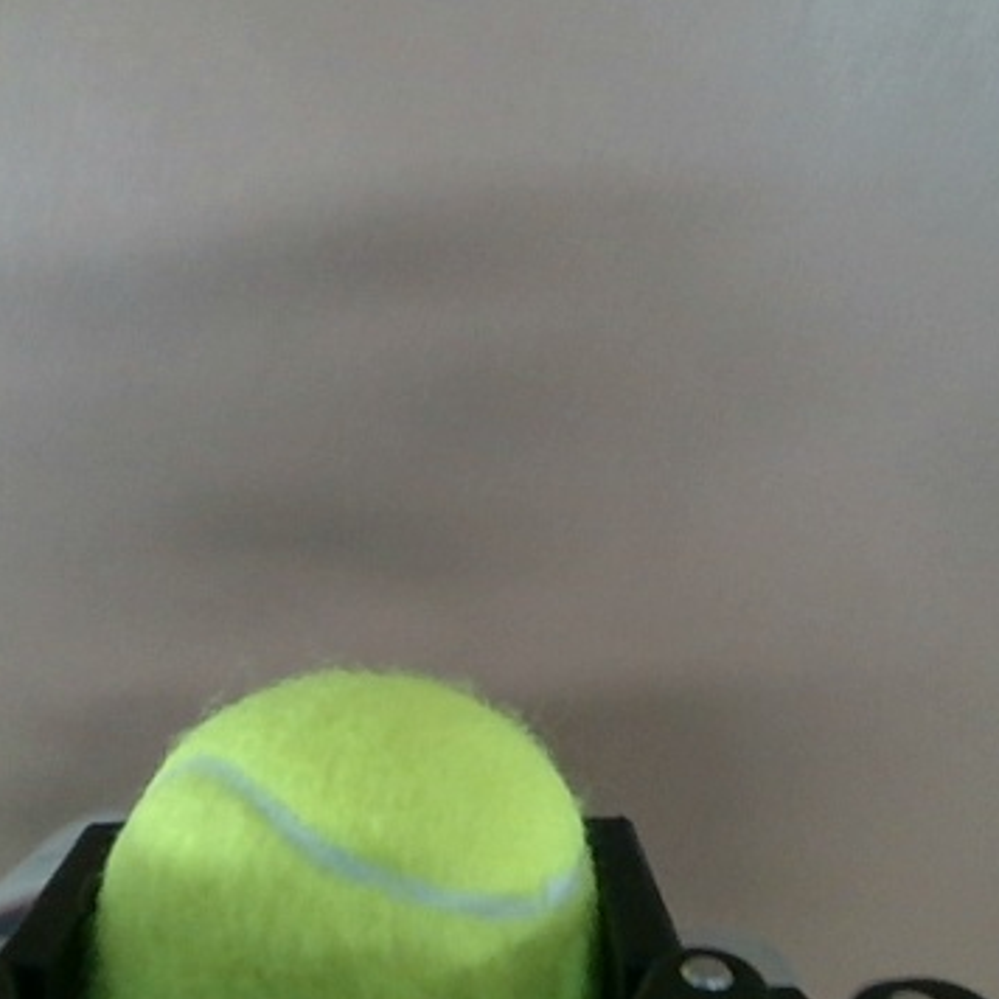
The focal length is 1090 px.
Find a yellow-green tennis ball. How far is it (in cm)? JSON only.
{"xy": [346, 924], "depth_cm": 11.2}
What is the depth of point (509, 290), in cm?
35.9
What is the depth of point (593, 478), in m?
0.37
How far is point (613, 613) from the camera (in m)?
0.38
